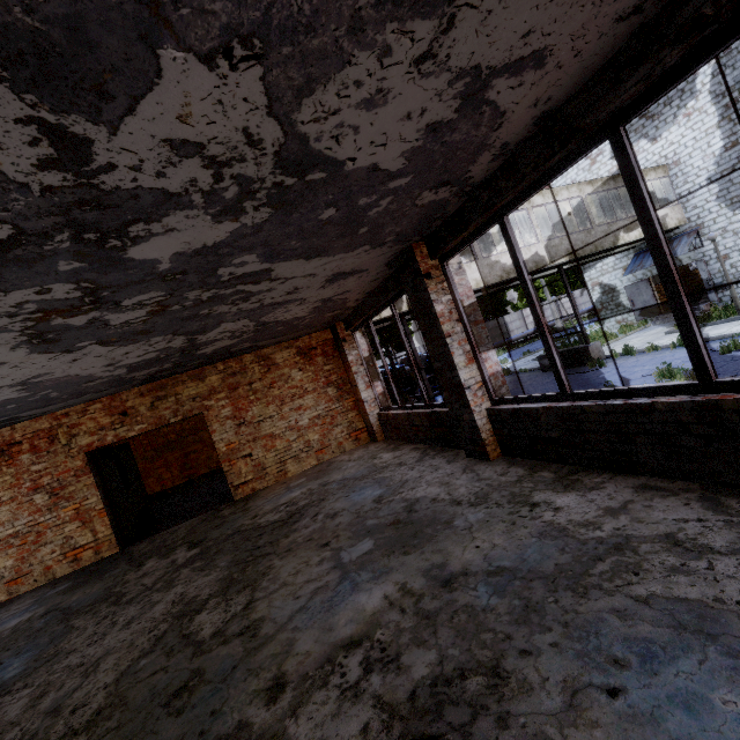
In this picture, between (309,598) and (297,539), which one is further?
(297,539)

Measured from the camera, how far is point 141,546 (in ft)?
24.6

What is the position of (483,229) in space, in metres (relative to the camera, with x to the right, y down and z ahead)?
(1.31, -1.62, 4.27)

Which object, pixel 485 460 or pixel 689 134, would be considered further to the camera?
pixel 689 134

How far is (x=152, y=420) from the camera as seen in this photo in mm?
8297

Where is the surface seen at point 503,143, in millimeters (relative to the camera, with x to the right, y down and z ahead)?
(1166, -1974, 3230)

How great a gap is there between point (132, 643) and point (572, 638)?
407 centimetres

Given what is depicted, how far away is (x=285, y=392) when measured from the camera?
9.31m

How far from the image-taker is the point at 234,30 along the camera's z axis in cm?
148

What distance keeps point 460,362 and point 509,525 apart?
92.5 inches

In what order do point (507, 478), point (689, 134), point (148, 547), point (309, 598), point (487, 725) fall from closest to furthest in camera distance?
point (487, 725) < point (309, 598) < point (507, 478) < point (148, 547) < point (689, 134)

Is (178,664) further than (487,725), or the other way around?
(178,664)

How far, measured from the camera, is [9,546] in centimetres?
725

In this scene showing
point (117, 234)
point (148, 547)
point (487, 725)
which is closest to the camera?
point (487, 725)

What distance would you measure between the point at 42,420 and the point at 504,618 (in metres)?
9.33

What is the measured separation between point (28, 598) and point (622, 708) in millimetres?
9305

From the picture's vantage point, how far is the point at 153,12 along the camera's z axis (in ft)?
4.33

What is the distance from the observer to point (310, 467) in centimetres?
924

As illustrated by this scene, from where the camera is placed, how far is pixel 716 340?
12.2m

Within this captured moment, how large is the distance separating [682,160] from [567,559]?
2327cm

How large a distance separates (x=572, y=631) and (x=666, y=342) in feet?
54.8

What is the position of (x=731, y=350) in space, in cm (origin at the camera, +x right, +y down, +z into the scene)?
(997, -53, 1021)

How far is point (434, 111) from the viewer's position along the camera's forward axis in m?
2.45
